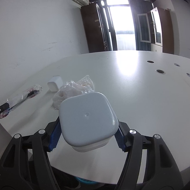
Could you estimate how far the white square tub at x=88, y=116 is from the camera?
9 centimetres
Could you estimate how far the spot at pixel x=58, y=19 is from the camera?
97 centimetres
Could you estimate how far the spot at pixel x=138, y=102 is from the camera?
26 centimetres
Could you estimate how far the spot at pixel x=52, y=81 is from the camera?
38 centimetres
